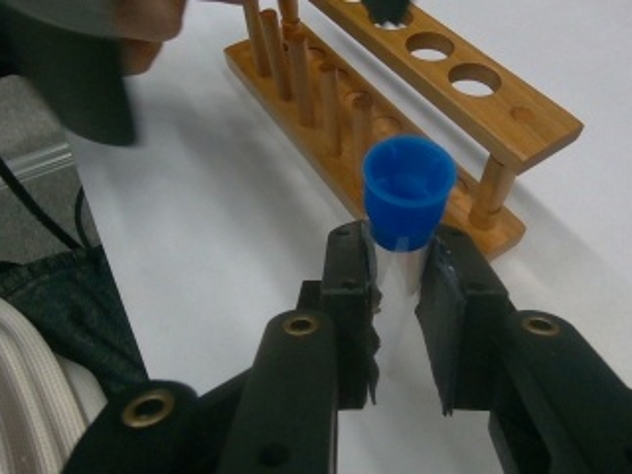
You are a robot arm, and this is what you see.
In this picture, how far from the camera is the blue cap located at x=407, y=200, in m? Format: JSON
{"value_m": 0.062}
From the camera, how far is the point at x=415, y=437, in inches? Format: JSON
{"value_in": 7.1}
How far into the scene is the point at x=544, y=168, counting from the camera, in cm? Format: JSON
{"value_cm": 25.8}
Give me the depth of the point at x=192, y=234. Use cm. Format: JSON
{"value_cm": 25.1}
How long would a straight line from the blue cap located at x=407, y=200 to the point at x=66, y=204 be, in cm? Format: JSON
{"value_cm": 125.4}
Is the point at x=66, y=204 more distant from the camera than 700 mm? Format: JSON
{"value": true}
